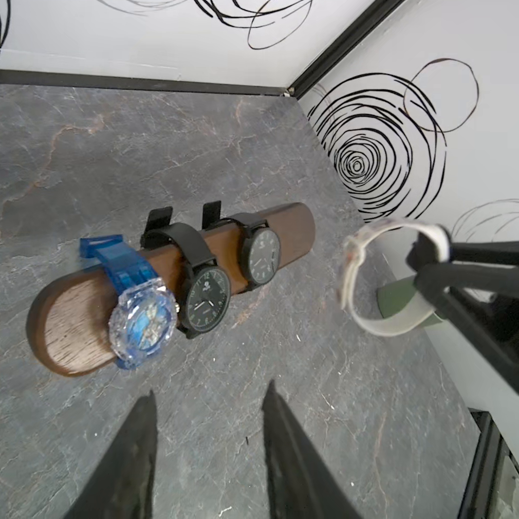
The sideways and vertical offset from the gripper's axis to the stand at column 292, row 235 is 2.8 in to the right and 2.3 in down.
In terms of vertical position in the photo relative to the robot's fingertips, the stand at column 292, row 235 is further up.
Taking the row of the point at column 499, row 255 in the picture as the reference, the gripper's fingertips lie below it.
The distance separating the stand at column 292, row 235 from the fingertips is 8.3 in.
